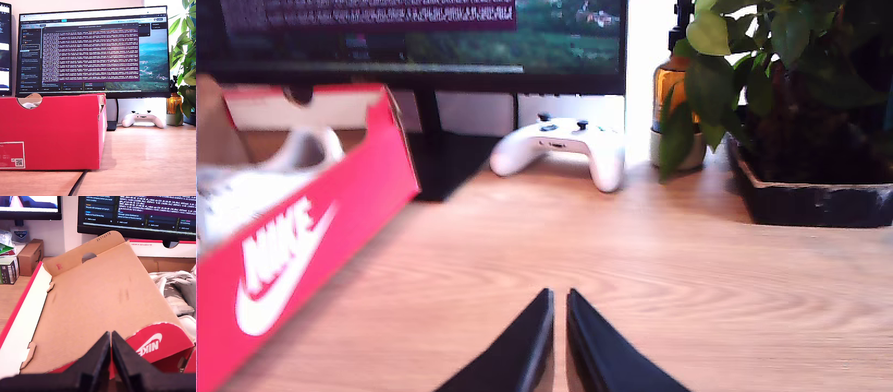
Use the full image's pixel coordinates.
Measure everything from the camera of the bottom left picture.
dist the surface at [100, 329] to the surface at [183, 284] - 185 mm
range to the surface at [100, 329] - 217 mm
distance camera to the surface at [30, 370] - 216 mm
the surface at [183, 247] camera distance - 443 mm
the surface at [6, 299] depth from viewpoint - 378 mm
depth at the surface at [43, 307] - 340 mm
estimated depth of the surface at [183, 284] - 315 mm
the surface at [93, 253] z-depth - 456 mm
